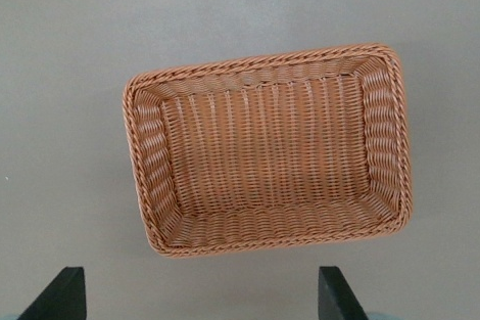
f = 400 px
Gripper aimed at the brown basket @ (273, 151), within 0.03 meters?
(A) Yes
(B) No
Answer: B
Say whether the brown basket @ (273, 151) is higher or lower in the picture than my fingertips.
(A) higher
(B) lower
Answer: A
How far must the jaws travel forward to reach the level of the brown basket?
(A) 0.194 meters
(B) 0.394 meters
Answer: B
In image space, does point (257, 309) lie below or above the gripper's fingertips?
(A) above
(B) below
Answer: B
